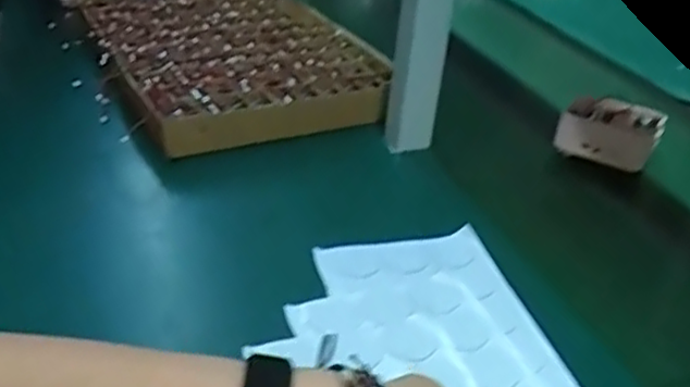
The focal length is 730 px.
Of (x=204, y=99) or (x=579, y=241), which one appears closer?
(x=204, y=99)

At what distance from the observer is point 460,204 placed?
824mm

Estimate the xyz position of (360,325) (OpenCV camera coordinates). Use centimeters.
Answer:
(1.1, 9.4, 51.9)

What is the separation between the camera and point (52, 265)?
659 millimetres

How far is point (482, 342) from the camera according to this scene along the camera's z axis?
0.513 metres

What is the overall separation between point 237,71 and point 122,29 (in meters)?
0.166

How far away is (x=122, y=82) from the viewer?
0.706 metres

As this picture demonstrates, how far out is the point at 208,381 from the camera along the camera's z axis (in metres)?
0.301

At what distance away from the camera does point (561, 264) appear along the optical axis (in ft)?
2.907

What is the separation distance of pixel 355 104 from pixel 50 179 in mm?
306

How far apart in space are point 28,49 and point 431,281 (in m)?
0.571

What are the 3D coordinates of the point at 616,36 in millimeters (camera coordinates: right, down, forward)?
(499, -289, 1342)

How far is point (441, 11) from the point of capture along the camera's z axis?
0.672m

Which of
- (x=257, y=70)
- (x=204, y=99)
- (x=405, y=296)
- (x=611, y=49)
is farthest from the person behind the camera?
(x=611, y=49)

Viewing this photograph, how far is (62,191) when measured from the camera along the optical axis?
683 mm

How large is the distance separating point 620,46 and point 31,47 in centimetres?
100.8

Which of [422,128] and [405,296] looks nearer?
[405,296]

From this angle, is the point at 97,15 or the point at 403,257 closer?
the point at 403,257

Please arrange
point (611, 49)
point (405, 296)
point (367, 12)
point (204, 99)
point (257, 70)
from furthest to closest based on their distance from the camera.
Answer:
point (367, 12)
point (611, 49)
point (257, 70)
point (204, 99)
point (405, 296)

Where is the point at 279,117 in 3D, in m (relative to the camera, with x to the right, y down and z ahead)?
(-0.065, -0.075, 0.723)

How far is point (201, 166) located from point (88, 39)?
0.262 meters

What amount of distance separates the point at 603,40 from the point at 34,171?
104.5 cm

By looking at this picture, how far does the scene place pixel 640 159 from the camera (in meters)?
0.763
